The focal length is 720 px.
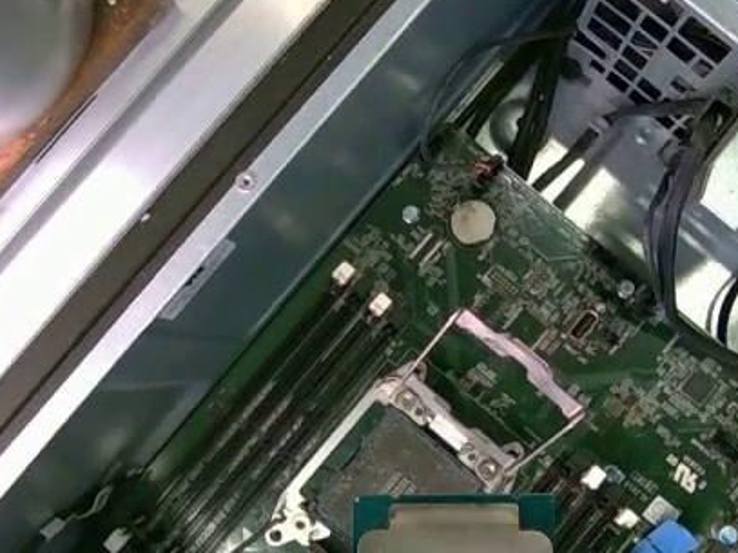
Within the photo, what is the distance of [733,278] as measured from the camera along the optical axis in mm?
324

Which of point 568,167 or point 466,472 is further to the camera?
point 568,167

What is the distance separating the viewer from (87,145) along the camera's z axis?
361 mm

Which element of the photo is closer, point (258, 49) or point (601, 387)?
point (601, 387)

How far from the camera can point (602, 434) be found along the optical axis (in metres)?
0.31

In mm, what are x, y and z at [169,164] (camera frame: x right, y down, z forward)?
(-96, -54, 359)

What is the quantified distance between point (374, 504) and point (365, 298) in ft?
0.53

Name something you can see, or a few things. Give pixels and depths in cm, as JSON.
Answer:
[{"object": "cpu cover", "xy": [524, 367], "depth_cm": 31.7}, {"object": "motherboard", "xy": [708, 417], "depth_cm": 30.3}]

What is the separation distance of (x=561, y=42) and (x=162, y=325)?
22.1 centimetres

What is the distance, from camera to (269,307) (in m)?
0.31

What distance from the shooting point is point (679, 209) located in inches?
9.91

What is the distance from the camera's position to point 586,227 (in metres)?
0.33

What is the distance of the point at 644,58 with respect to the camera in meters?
0.29

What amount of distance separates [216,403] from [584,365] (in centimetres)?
16.3

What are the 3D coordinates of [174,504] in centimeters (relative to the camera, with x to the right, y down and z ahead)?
(-8.4, 9.9, 31.3)

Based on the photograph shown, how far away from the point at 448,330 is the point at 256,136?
16.3cm

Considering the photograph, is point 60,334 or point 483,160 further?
point 483,160

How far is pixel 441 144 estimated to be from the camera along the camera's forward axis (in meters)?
0.33
